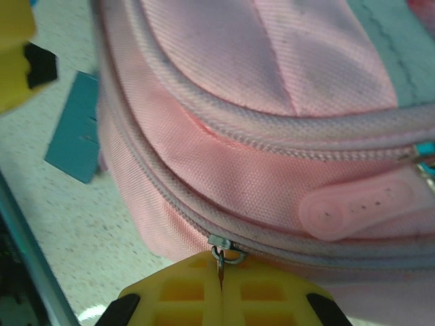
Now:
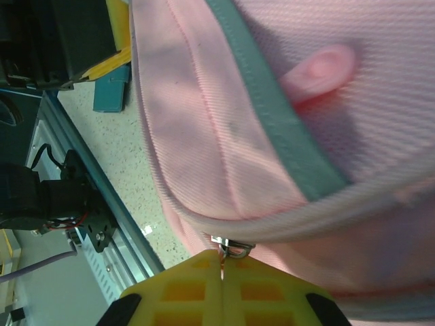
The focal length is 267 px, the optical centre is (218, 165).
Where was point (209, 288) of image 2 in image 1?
on the gripper
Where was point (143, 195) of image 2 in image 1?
[100, 293]
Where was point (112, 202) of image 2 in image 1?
[45, 289]
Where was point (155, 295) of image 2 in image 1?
on the gripper
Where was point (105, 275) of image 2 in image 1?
out of view
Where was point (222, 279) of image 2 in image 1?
on the gripper
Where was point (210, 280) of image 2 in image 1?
on the gripper
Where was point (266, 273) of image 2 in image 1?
on the gripper
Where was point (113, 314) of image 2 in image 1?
on the gripper
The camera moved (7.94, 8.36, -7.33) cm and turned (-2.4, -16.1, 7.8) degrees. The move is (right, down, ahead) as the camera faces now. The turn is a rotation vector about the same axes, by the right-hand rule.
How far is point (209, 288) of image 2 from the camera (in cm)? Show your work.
In image 1: it moves with the camera, so can't triangulate
Depth ≈ 6.6 cm
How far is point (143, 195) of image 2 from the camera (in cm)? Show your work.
In image 1: (100, 293)
Lens distortion: small
Corrected for the turn = (100, 293) rotated by (2.4, 16.1, -7.8) degrees = (198, 280)
Disparity in y = 280 − 195 = 85 px
Pixels from centre = 280 − 165 = 115 px
Depth = (focal length × move down − pixels from centre × move ahead) / disparity = (267 × 8.36 − 115 × (-7.33)) / 85 = (2232.12 − (-842.95)) / 85 = 3075.07 / 85 = 36.2 cm
